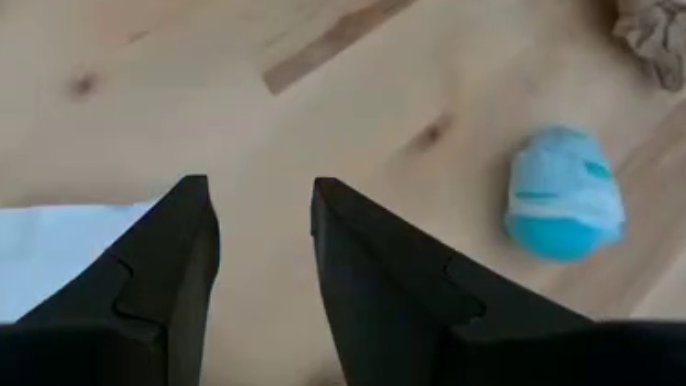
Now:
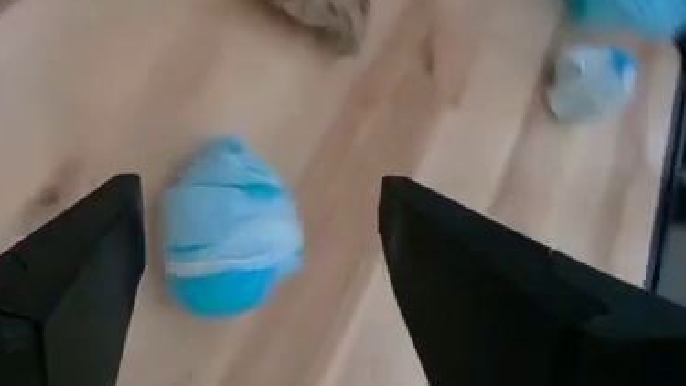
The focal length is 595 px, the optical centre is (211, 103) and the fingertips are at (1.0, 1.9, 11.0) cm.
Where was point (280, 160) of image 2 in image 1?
[606, 155]
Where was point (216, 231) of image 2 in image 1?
[566, 186]
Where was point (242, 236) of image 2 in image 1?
[584, 197]
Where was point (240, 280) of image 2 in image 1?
[577, 231]
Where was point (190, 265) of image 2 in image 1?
[540, 208]
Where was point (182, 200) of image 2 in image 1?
[534, 160]
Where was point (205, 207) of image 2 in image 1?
[558, 168]
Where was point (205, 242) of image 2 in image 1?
[556, 192]
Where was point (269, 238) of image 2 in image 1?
[604, 205]
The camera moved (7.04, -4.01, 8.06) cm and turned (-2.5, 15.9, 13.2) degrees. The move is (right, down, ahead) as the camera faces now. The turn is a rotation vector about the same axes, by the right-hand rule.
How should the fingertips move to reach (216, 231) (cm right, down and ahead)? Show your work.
In image 1: (566, 186)
Lens distortion: small
Corrected for the turn = (566, 186) rotated by (2.5, -15.9, -13.2) degrees = (375, 96)
Parallax in x = 375 − 216 = 159 px
Pixels from centre = 375 − 211 = 164 px
Depth = (focal length × move right − pixels from centre × move ahead) ÷ parallax = (595 × 7.04 − 164 × 8.06) ÷ 159 = (4188.8 − 1321.84) ÷ 159 = 2866.96 ÷ 159 = 18.0 cm
Right of the camera = (x − centre x) × depth ÷ focal length = (216 − 211) × 18.0 ÷ 595 = 0.2 cm
Down from the camera = (y − centre y) × depth ÷ focal length = (231 − 103) × 18.0 ÷ 595 = 3.9 cm
From the fingertips = (right, down, depth) − fingertips = (0.2, 3.9, 18.0) − (1.0, 1.9, 11.0) = (-0.8, 2.0, 7.0) cm
Between the fingers? no
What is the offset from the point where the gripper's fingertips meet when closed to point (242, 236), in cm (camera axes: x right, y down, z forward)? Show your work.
In image 1: (584, 197)
Lens distortion: small
Corrected for the turn = (584, 197) rotated by (2.5, -15.9, -13.2) degrees = (391, 102)
Parallax in x = 391 − 242 = 149 px
Pixels from centre = 391 − 211 = 180 px
Depth = (focal length × move right − pixels from centre × move ahead) ÷ parallax = (595 × 7.04 − 180 × 8.06) ÷ 149 = (4188.8 − 1450.8) ÷ 149 = 2738 ÷ 149 = 18.4 cm
Right of the camera = (x − centre x) × depth ÷ focal length = (242 − 211) × 18.4 ÷ 595 = 1.0 cm
Down from the camera = (y − centre y) × depth ÷ focal length = (236 − 103) × 18.4 ÷ 595 = 4.1 cm
From the fingertips = (right, down, depth) − fingertips = (1.0, 4.1, 18.4) − (1.0, 1.9, 11.0) = (0.0, 2.2, 7.4) cm
Between the fingers? no
